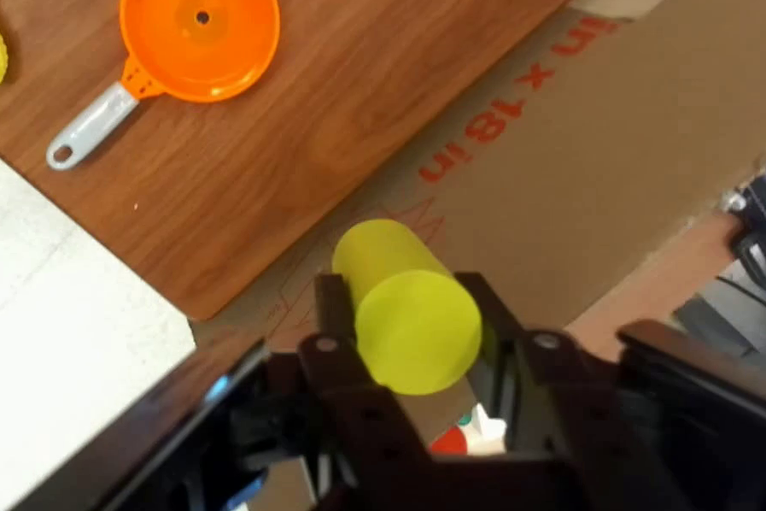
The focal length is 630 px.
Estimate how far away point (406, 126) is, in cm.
41.9
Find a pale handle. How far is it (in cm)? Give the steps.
Pixel: (108, 111)
Edge pixels: (51, 167), (127, 91)
Size in the image = √((127 − 51)² + (167 − 91)²) = 107 px
Real size ≈ 6.3 cm
Depth = focal length × real size / size in the image = 630 × 6.3 / 107 = 37.1 cm
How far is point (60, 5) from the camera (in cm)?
36.4
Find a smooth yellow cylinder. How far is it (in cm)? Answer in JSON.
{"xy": [418, 316], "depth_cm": 14.4}
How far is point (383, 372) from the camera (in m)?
0.147
